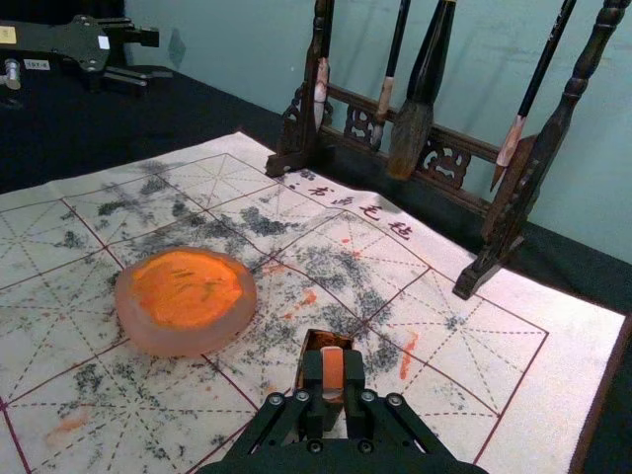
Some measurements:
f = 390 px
**I need to know: is the small orange-ended block near (333, 368) over 3.2 inches from the camera?**
yes

**Am I right that the surface at (100, 389) is closer to the camera than the surface at (265, 335), or not?**
yes

**Where along the depth axis is the surface at (284, 240), counting from the camera?**
Maybe 13.8 inches.

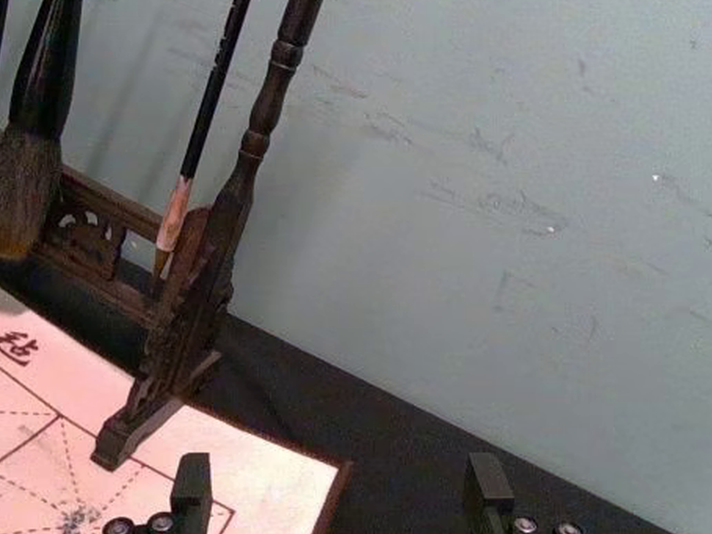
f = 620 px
**I need to know: is the black table near (375, 434) over 6.3 inches from the camera?**
yes

**Am I right that the surface at (369, 38) is closer to the camera than the surface at (66, 2), or not?**
no

**Where along the depth axis is the surface at (146, 213), counting from the camera?**
Maybe 11.7 inches.

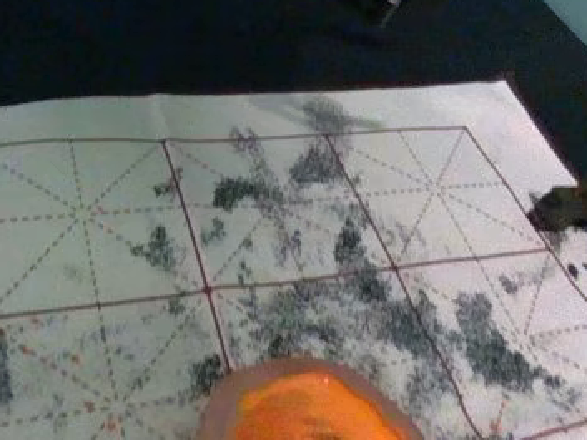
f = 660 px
**I need to know: is the surface at (42, 58) over 8 inches from the camera?**
yes

**Am I right that the surface at (539, 384) is closer to the camera than the surface at (117, 364), or not?**
no

**Where along the depth axis is the surface at (443, 239), counting from the camera?**
Maybe 14.0 inches.

